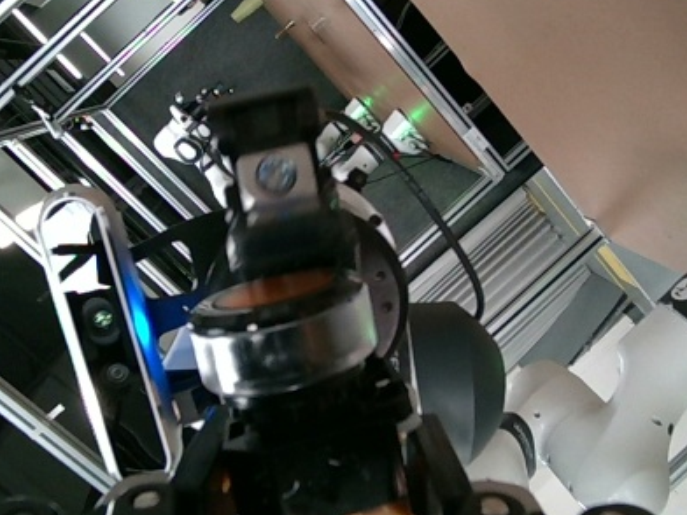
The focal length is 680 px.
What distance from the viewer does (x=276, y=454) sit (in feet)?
0.43

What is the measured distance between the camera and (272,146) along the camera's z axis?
0.17 meters

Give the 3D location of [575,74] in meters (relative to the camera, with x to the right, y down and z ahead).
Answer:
(0.329, -0.259, 0.926)

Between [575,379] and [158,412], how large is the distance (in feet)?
2.32

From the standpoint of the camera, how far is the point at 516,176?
83.29 inches

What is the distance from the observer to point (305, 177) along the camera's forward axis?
0.17 metres

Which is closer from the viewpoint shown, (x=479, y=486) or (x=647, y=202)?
(x=479, y=486)

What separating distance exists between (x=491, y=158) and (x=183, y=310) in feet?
6.32

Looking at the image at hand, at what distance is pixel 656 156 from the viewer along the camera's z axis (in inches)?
36.08

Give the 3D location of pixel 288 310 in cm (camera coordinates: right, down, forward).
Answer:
(-1.0, 1.0, 13.1)

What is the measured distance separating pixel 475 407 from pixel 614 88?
606 millimetres

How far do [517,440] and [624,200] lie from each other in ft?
1.84

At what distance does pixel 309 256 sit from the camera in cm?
16.7

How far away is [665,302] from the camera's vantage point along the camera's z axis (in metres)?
0.84

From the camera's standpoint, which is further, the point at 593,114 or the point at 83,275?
the point at 593,114

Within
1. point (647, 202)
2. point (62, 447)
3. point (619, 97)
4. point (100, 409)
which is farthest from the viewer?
point (62, 447)

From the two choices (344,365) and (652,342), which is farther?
(652,342)

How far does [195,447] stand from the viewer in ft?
0.47

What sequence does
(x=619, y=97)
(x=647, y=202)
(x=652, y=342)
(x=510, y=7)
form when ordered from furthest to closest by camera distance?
(x=647, y=202)
(x=510, y=7)
(x=619, y=97)
(x=652, y=342)

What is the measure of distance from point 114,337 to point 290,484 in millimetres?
159

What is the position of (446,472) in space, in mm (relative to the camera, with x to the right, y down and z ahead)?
(20, 41, 131)

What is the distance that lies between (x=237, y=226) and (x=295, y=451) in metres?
0.06

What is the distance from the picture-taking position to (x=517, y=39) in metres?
1.01
